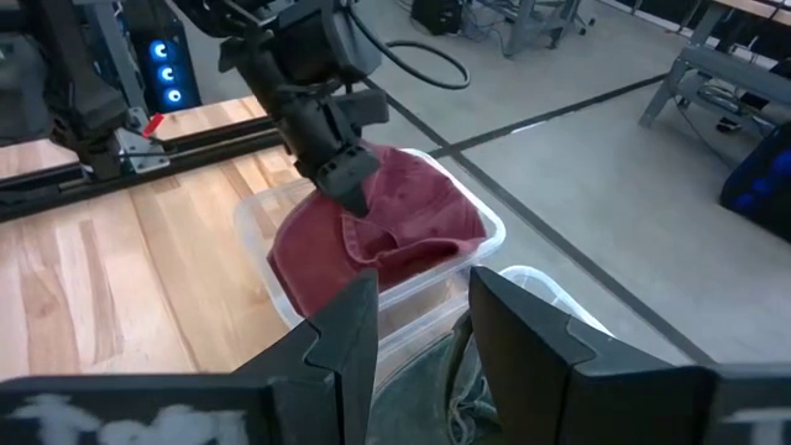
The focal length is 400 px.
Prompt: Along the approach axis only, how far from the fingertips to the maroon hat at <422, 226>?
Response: 32.5 centimetres

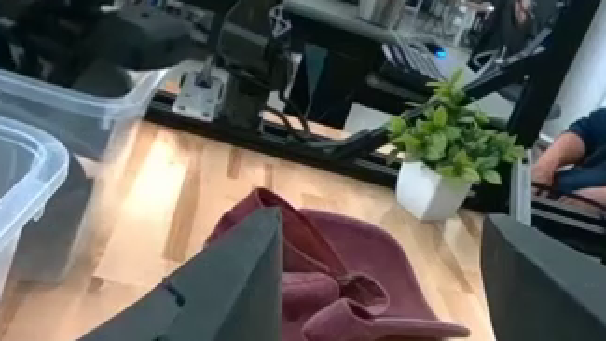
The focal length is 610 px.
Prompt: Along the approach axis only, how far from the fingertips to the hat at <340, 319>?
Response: 23.1 centimetres

